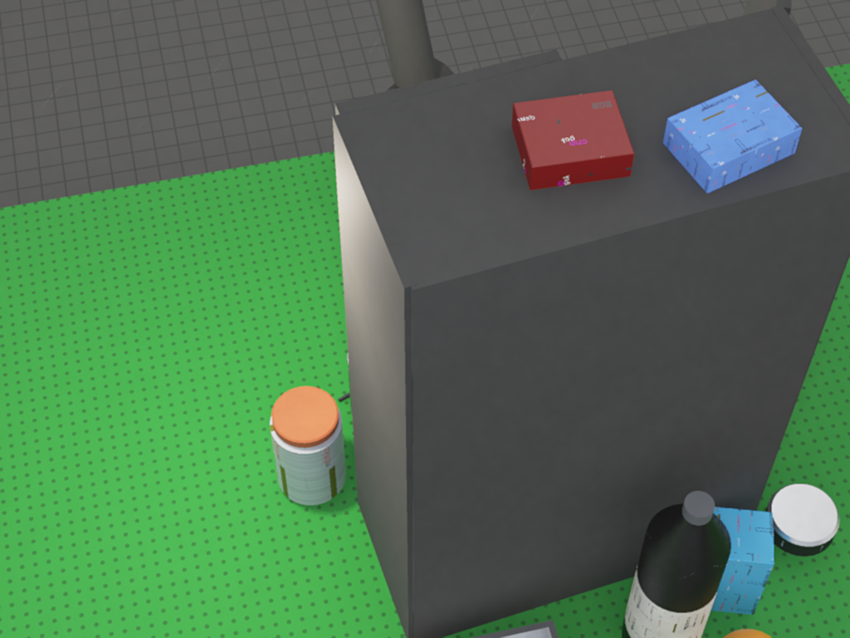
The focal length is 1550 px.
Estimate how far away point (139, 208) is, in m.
2.152
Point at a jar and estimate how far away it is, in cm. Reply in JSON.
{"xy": [308, 445], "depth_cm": 177.0}
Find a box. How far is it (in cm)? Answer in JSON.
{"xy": [731, 135], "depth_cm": 127.5}
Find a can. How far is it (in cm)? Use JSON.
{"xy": [803, 519], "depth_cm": 183.3}
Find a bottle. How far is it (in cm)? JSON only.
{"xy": [678, 571], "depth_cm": 156.8}
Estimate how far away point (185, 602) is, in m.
1.807
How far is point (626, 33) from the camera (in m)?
3.500
